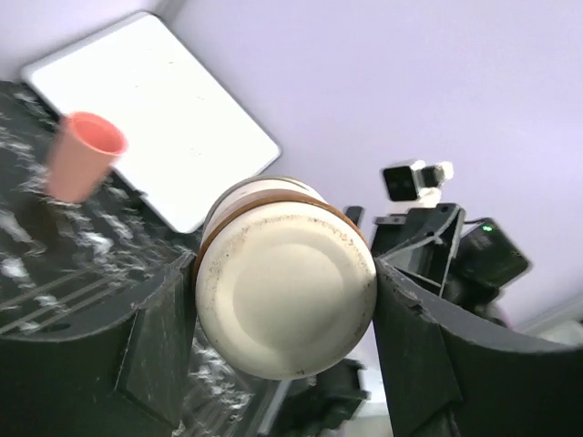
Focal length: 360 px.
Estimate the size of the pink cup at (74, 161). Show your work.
Actual span ≈ 14.2 cm
Endpoints: (52, 196), (103, 119)
Span in pixels = √((103 − 52)² + (196 − 119)²) = 92 px
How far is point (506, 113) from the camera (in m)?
0.643
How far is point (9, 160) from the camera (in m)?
0.529
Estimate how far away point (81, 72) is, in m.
0.667
